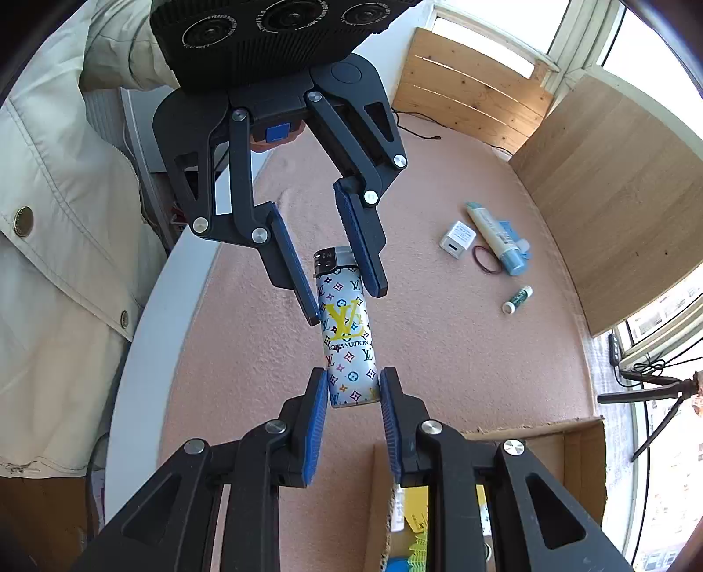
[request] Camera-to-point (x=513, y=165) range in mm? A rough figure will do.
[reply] Roughly 592 mm.
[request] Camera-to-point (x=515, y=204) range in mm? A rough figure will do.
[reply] Roughly 475 mm.
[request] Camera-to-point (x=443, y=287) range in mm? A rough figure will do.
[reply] Roughly 308 mm.
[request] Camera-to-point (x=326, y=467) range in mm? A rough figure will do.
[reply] Roughly 190 mm.
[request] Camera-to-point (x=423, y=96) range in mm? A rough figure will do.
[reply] Roughly 566 mm.
